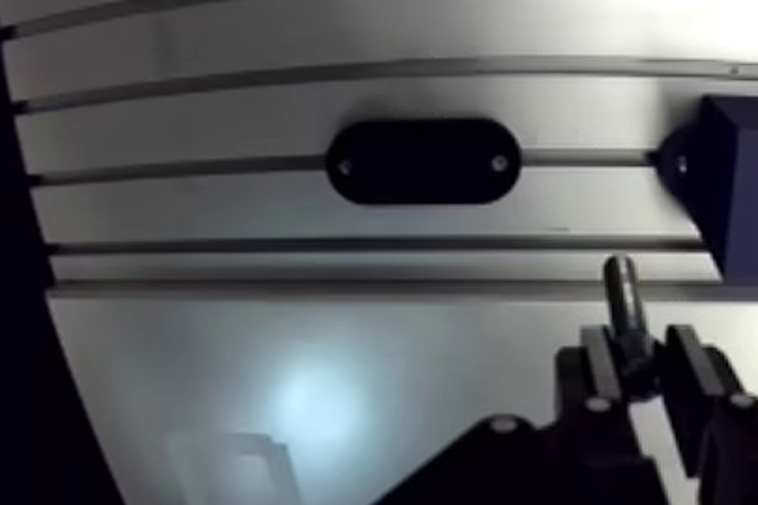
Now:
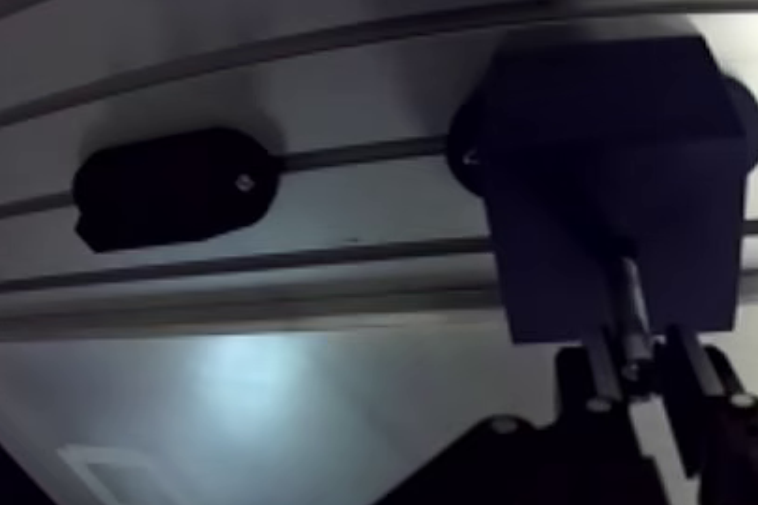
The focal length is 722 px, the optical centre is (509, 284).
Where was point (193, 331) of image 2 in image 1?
[384, 301]
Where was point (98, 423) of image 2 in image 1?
[231, 402]
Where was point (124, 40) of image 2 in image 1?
[424, 33]
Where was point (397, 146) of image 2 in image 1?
[614, 158]
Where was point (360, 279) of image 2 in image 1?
[554, 266]
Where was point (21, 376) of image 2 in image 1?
[164, 343]
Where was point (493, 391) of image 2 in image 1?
hidden
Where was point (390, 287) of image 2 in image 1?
[577, 275]
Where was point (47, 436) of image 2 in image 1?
[159, 417]
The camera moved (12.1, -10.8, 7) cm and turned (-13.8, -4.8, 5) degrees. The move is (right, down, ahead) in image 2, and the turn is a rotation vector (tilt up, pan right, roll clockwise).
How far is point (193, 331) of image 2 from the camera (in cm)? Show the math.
Same point in image 1: (384, 301)
Lens distortion: too large to triangulate
Depth ≈ 33.4 cm
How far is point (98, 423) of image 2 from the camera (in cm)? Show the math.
Same point in image 1: (231, 402)
Lens distortion: too large to triangulate
Depth ≈ 40.3 cm
